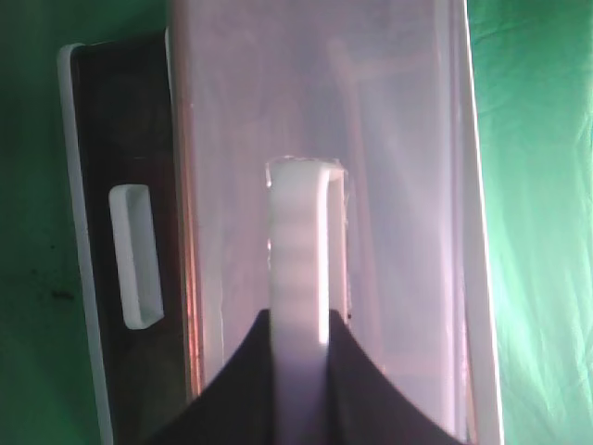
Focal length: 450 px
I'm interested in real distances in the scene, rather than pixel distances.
Query: Estimate the distance that separates point (x=520, y=132) and point (x=21, y=51). Tell me briefly.
Result: About 49.0 centimeters apart.
Query: Work out whether point (x=21, y=51) or point (x=269, y=346) is the more distant one. Tell me briefly.
Result: Point (x=21, y=51), by depth.
Query: I need the actual distance from point (x=269, y=346) to point (x=539, y=143), not the on-screen one. Tell me briefly.
Result: Straight line: 50.9 centimeters.
Query: Between point (x=189, y=412) and point (x=293, y=185), what's closest to the camera? Answer in a sentence.
Result: The nearer one is point (x=189, y=412).
Query: Which one is less deep in the scene, point (x=520, y=132) or point (x=467, y=132)? Answer in a sentence.
Result: Point (x=467, y=132) is nearer the lens.
Query: Find the depth of point (x=539, y=143). Answer in a sentence.
Result: Point (x=539, y=143) sits about 51.1 centimeters away.
Query: how far point (x=467, y=132) from point (x=293, y=185)
Tell me briefly.
Result: 24.9 centimeters
